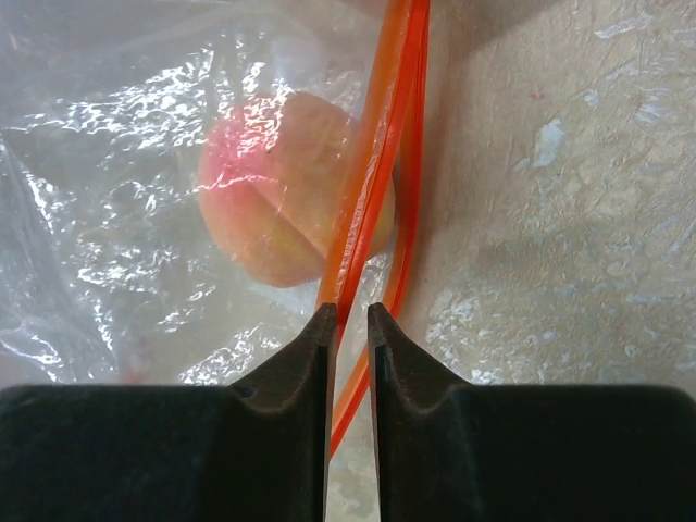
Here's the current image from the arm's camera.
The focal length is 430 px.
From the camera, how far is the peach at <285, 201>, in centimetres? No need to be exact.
16 cm
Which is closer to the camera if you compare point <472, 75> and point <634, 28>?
Point <634, 28>
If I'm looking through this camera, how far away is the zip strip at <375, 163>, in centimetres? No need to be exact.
14 cm
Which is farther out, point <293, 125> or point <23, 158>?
Point <23, 158>
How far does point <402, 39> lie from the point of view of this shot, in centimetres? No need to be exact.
14 cm
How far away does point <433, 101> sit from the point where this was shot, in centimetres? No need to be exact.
17 cm
